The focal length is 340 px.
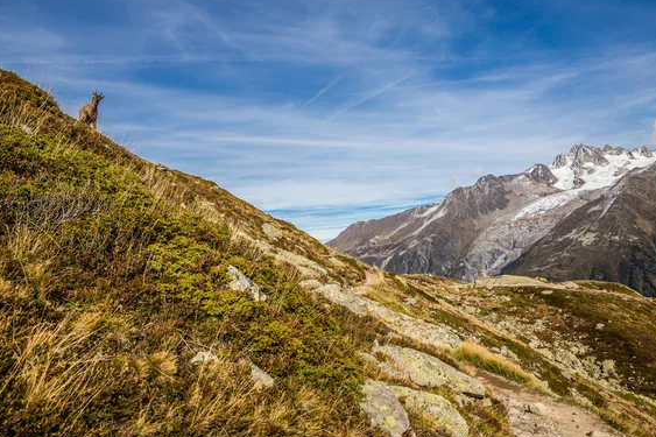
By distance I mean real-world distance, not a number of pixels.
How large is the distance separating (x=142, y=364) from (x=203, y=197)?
32627 millimetres

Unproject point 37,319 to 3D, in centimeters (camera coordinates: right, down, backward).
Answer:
(-353, 123, -402)

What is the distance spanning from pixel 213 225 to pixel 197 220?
0.70 m

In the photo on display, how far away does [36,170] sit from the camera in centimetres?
766

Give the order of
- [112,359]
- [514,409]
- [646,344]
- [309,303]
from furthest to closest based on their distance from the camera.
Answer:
[646,344]
[514,409]
[309,303]
[112,359]

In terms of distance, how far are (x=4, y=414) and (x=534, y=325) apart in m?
67.3

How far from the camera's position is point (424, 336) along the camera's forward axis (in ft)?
70.2

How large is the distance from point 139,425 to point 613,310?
83.2 meters

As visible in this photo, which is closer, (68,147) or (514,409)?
(68,147)

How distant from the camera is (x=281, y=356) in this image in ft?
20.5

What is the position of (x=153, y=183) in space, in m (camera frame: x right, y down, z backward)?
(-7.42, -1.47, -14.09)

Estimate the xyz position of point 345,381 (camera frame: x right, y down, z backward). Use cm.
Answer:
(33, 315, -647)

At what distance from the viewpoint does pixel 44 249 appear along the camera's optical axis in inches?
213

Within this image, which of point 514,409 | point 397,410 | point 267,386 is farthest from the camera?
point 514,409

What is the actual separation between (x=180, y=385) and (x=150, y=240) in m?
4.18

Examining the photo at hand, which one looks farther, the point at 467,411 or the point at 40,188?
the point at 467,411

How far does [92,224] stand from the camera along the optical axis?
6.56 meters

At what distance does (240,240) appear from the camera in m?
11.7

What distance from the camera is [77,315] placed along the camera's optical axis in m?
4.41

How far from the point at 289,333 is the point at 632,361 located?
59.1 m

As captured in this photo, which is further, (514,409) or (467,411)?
(514,409)

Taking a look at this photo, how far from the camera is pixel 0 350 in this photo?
3.29 meters

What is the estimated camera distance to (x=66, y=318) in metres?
3.95
